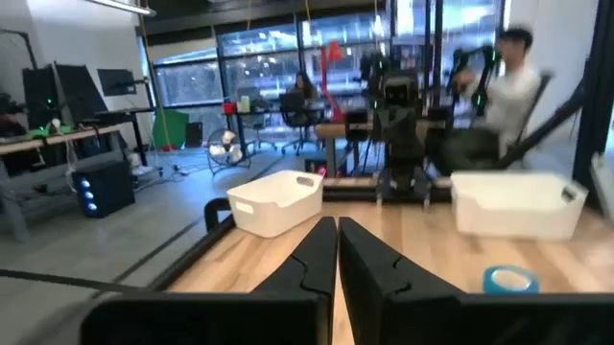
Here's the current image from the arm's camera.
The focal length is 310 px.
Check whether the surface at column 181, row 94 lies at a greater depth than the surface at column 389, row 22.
yes
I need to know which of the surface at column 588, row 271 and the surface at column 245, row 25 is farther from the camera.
The surface at column 245, row 25 is the farther one.
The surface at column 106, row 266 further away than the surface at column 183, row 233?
no
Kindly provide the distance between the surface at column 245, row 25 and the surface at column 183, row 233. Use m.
It comes to 3.4 m.
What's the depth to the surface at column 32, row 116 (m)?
Its depth is about 3.4 m.
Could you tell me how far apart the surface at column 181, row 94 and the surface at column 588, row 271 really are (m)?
~5.6 m
